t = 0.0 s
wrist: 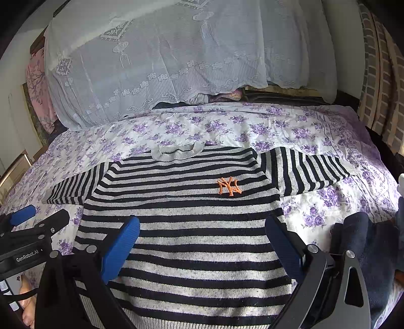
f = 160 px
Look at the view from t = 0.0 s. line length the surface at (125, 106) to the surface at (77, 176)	0.54 metres
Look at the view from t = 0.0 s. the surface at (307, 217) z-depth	0.22 metres
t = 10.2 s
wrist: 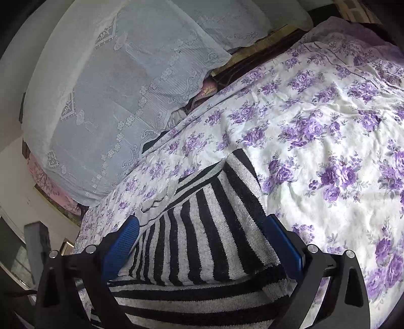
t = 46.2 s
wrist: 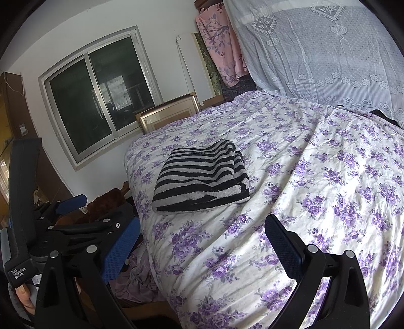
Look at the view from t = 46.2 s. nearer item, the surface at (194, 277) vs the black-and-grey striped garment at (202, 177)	the surface at (194, 277)
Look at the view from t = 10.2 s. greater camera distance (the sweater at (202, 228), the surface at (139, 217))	the surface at (139, 217)
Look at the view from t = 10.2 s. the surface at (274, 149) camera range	0.19 metres
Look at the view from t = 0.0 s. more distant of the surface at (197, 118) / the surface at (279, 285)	the surface at (197, 118)
